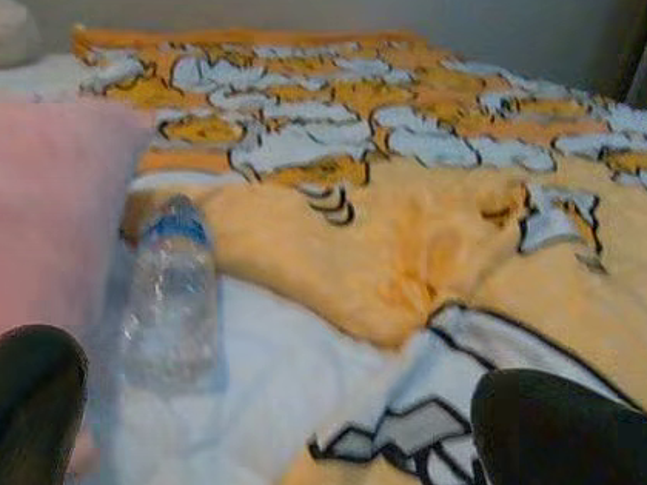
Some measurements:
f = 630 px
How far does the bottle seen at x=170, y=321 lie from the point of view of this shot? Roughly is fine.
43 cm

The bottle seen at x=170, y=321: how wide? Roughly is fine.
6 cm

